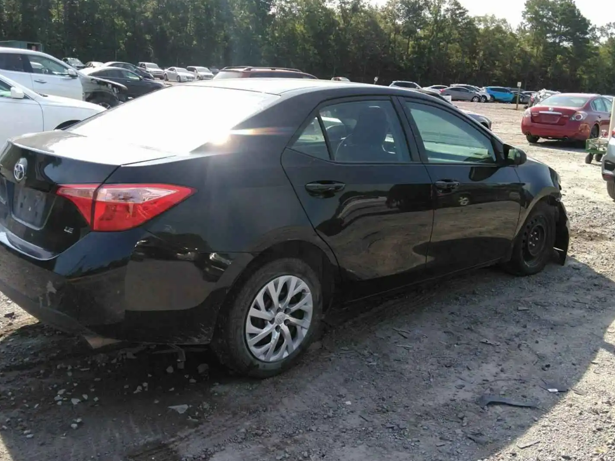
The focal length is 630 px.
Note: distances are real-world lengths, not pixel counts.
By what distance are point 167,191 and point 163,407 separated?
44.8 inches

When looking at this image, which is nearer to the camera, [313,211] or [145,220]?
[145,220]

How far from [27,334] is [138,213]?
5.07ft

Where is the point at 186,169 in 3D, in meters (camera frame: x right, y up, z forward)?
(-0.60, 0.30, 3.13)

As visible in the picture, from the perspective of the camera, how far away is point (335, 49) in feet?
256

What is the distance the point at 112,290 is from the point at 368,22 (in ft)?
260

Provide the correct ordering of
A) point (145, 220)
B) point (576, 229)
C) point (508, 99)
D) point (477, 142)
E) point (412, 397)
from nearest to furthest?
point (145, 220), point (412, 397), point (477, 142), point (576, 229), point (508, 99)

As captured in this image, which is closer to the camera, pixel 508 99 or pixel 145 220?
pixel 145 220

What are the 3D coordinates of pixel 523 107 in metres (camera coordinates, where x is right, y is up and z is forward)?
(18.39, 10.48, 53.41)

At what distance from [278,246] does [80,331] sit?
1088mm

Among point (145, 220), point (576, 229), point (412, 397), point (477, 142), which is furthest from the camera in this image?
point (576, 229)

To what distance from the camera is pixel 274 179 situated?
134 inches

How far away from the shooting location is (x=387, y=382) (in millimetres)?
3687

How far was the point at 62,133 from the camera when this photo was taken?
3.77 meters

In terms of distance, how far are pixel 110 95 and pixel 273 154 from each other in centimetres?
1555

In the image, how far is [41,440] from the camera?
2.94 meters

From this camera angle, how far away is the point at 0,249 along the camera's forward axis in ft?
11.2

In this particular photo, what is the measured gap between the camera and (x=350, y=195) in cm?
378

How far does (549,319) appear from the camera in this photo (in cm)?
475

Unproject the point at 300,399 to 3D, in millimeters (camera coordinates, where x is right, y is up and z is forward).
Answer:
(-38, -924, 3457)

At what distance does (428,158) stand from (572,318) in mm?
1709

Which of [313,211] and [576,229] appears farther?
[576,229]

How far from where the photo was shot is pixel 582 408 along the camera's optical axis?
138 inches
